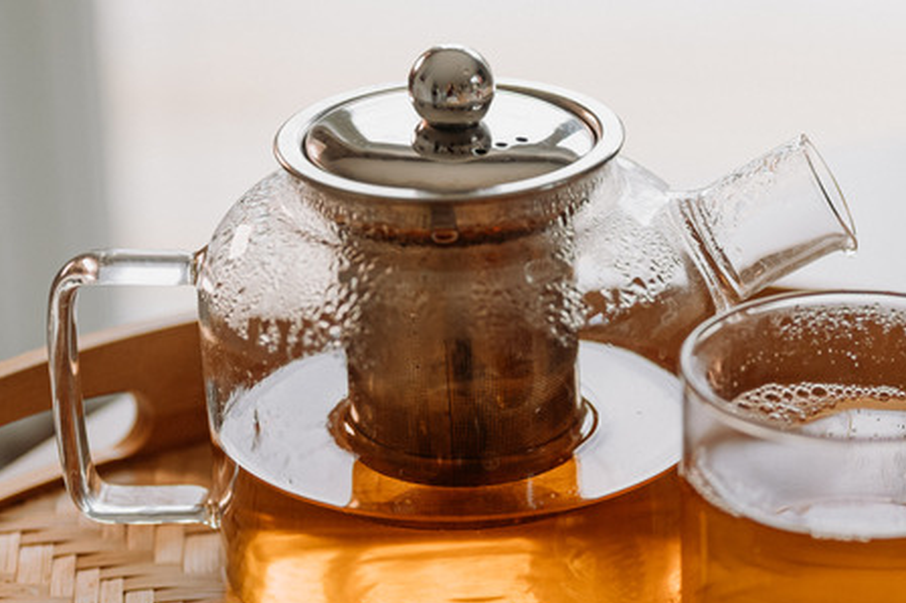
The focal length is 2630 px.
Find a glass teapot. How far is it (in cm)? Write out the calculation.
Pixel: (456, 363)
Endpoints: (110, 521), (813, 150)
Span in the image = sqrt((813 - 110)^2 + (521 - 150)^2) = 795 px
Physical span: about 18.8 cm
Depth = focal length * physical span / span in the image = 2630 * 18.8 / 795 = 62.2 cm
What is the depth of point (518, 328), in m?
0.612
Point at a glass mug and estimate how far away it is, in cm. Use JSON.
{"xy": [872, 539], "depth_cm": 56.0}
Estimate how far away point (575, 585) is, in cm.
62.4
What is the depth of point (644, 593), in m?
0.639
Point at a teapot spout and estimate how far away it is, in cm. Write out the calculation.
Pixel: (769, 219)
Endpoints: (704, 255), (834, 181)
Span in the image = sqrt((834 - 704)^2 + (255 - 181)^2) = 150 px
Physical span: about 3.7 cm
Depth = focal length * physical span / span in the image = 2630 * 3.7 / 150 = 64.9 cm
